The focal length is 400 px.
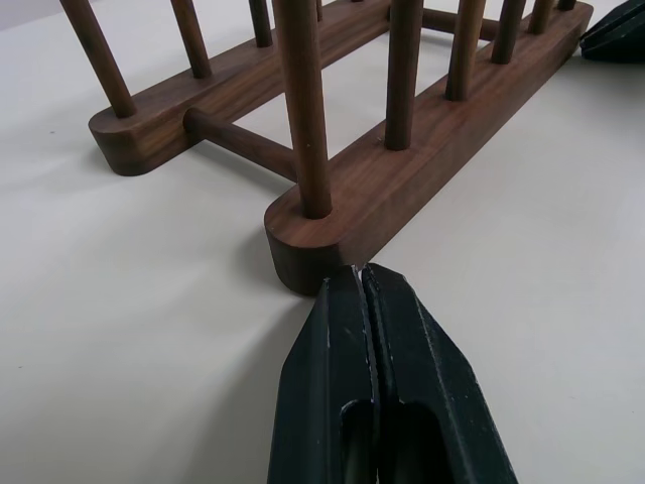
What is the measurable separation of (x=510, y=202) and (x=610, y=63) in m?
0.128

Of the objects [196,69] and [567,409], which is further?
[196,69]

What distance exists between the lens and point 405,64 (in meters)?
0.101

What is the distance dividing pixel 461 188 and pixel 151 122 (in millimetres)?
119

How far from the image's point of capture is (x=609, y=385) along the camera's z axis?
89mm

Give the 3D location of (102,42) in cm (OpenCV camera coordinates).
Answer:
(-7.9, -7.3, 14.1)

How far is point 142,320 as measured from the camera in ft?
0.361

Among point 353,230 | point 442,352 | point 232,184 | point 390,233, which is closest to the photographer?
point 442,352

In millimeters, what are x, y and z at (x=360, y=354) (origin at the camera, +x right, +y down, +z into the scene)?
(6, 18, 64)

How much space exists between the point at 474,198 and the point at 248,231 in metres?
0.078

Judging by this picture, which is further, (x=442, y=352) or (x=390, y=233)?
(x=390, y=233)

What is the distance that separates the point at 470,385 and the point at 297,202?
63 mm

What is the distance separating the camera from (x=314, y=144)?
8.9 centimetres

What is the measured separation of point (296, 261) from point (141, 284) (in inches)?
2.07

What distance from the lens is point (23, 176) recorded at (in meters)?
0.164

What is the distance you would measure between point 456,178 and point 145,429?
124 mm

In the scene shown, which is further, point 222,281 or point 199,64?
point 199,64

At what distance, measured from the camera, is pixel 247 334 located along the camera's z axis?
105 mm

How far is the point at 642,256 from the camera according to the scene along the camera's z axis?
114 mm

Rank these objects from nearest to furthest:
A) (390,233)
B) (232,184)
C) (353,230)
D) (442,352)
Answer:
(442,352) → (353,230) → (390,233) → (232,184)

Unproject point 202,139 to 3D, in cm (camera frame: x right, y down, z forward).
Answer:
(-5.3, -4.6, 17.4)

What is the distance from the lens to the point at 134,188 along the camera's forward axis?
15.4cm

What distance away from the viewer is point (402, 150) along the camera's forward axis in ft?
0.389
